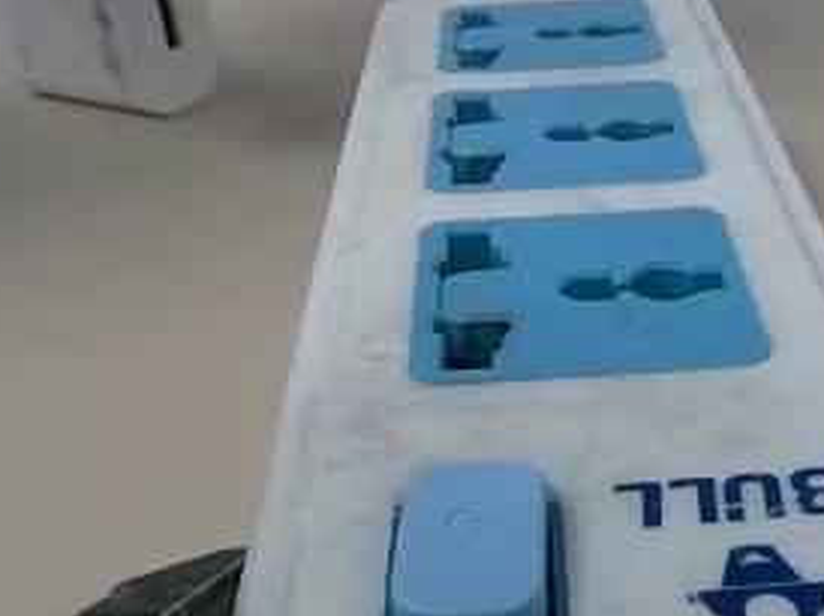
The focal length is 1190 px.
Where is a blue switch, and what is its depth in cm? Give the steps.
Location: (473, 566)
Edge pixels: (392, 563), (551, 563)
Size in pixels = 551 - 392 = 159 px
Real size ≈ 1.1 cm
Depth = focal length * real size / size in pixels = 1190 * 1.1 / 159 = 8.2 cm
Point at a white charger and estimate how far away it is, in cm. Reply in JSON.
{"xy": [97, 10], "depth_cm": 25.1}
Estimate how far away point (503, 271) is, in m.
0.123
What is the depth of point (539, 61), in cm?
17.6
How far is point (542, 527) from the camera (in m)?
0.084
